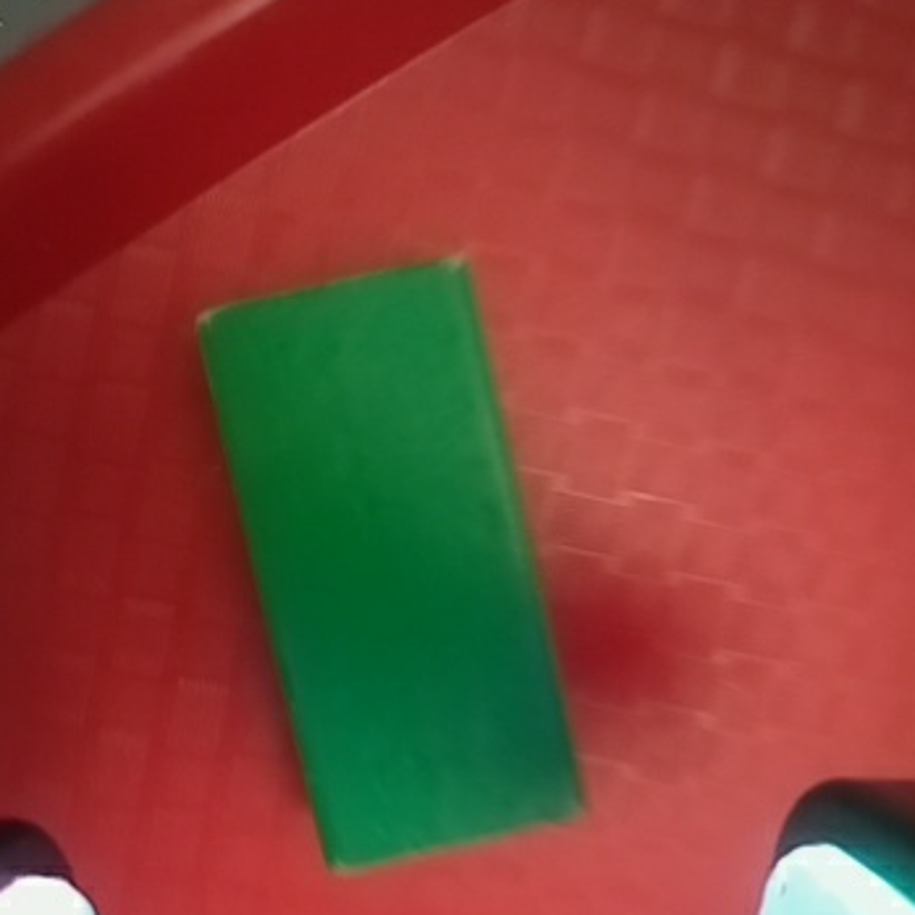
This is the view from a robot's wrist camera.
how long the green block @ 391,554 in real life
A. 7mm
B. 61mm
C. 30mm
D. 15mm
B
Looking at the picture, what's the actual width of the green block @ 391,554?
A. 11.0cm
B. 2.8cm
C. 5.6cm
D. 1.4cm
B
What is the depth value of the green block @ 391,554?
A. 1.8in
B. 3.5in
B
